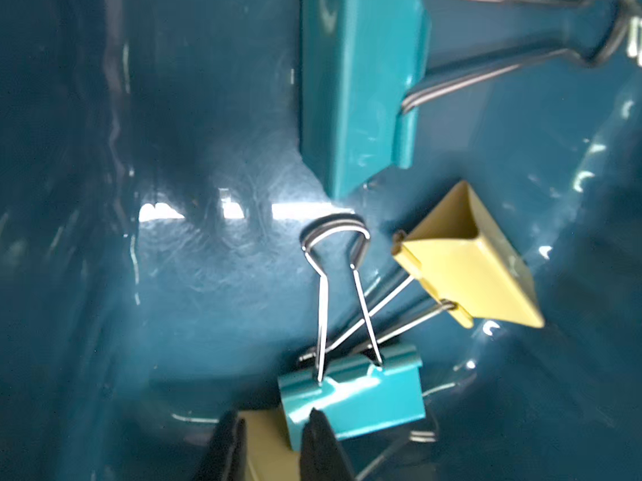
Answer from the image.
Is the 60 millimetres opening of the gripper wide enough for the yellow clip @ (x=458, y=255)?
Answer: yes
Does the yellow clip have to shift right or left so it's in the horizontal middle of the photo?
Answer: left
